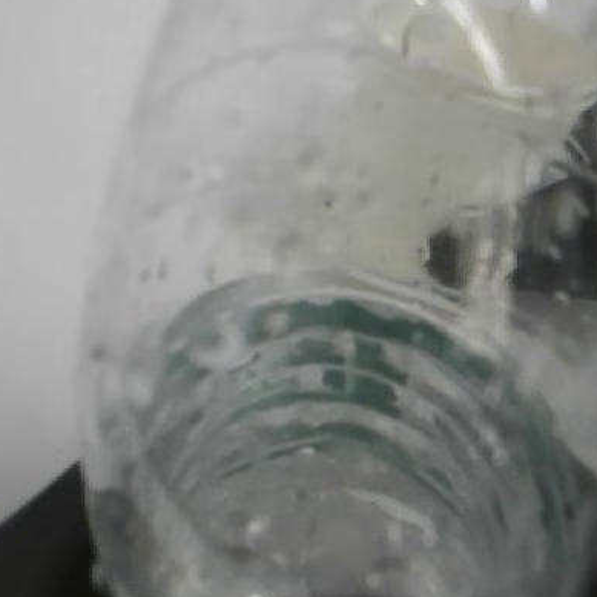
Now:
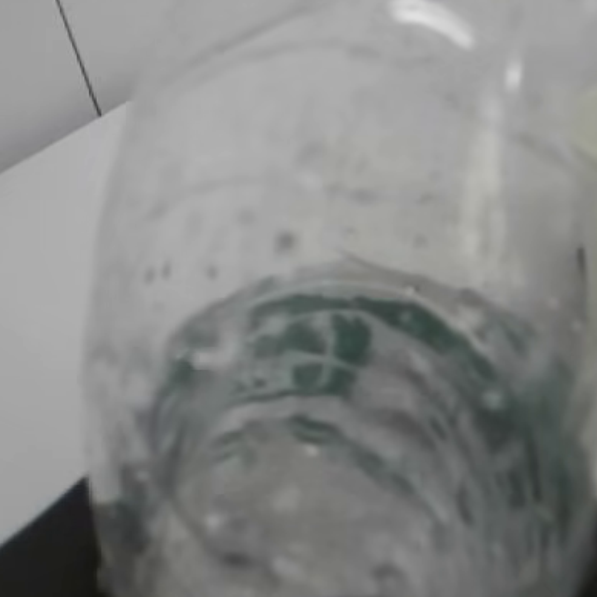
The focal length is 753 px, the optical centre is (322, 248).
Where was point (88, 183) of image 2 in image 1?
out of view
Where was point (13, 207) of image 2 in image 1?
out of view
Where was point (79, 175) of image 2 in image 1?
out of view
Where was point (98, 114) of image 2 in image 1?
out of view
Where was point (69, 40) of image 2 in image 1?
out of view
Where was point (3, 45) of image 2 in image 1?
out of view
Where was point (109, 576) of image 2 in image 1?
on the gripper
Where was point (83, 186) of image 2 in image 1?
out of view
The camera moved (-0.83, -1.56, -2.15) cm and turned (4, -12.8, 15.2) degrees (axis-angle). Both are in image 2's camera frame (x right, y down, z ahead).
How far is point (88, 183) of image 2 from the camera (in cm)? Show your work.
Match in image 1: out of view, so can't triangulate
Depth by eye ≈ 42.0 cm
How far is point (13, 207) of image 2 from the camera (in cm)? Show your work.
Match in image 1: out of view, so can't triangulate
Depth by eye ≈ 40.6 cm
